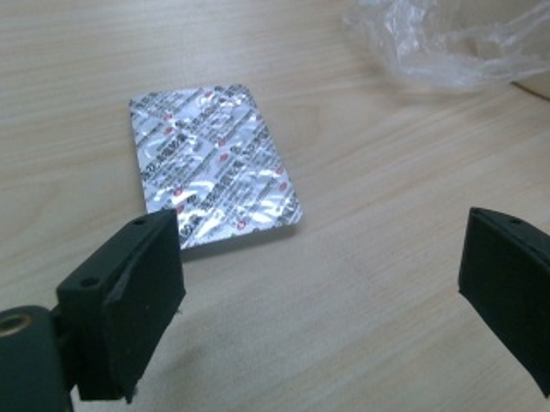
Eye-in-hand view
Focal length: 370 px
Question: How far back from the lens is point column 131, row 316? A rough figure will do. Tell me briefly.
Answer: Its depth is about 7 centimetres.

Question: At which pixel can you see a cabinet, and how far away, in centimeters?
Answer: No cabinet in view, so I can't say.

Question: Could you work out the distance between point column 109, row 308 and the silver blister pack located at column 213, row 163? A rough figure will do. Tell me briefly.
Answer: Close to 10 centimetres.

